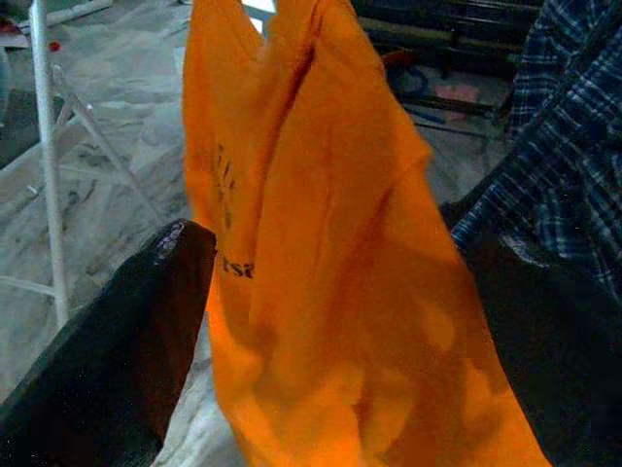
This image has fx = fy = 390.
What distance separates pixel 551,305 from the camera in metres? About 0.068m.
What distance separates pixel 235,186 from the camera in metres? About 0.228m.
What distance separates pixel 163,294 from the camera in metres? About 0.070m.
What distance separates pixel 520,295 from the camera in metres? About 0.078m.
